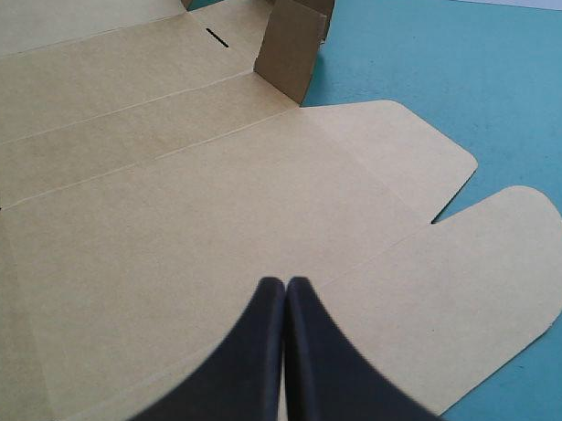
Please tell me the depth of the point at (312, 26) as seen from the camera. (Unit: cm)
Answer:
Roughly 42.7 centimeters.
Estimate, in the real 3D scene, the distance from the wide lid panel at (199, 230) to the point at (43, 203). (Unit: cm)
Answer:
I'd say 12.8 centimeters.
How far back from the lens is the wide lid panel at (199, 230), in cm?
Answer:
The wide lid panel at (199, 230) sits about 34.3 centimeters away.
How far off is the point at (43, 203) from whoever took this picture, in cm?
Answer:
35.8 centimeters or so.
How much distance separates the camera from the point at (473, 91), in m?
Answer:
Looks like 0.485 meters.
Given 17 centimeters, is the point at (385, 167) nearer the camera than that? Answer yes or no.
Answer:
No.
